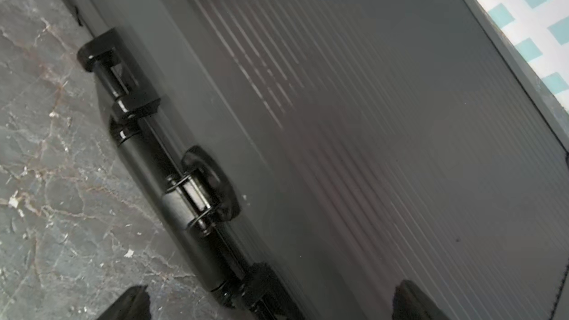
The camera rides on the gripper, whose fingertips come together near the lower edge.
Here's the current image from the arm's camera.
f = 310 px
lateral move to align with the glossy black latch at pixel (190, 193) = Left by 3 centimeters.
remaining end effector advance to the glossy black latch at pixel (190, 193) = 4 centimeters.
